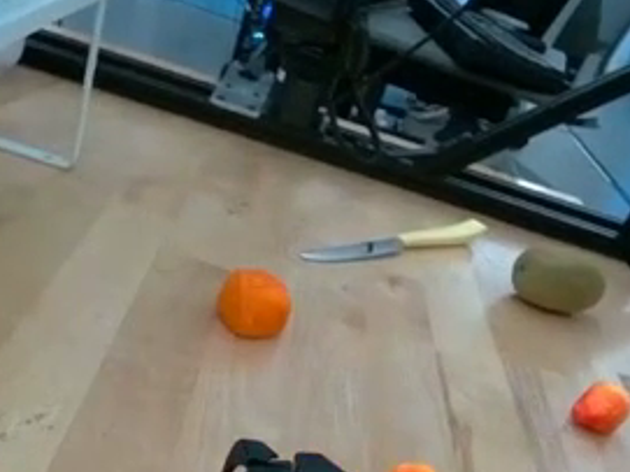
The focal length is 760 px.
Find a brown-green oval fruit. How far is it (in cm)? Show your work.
Location: (554, 280)
Opposite edges: (512, 269), (604, 295)
Apparent size = √((604 − 512)² + (295 − 269)²) = 96 px
Actual size ≈ 7.0 cm
Depth = focal length × actual size ÷ apparent size = 760 × 7.0 ÷ 96 = 55.4 cm
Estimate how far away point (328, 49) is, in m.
0.699
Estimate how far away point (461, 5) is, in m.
1.223
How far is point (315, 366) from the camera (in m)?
0.423
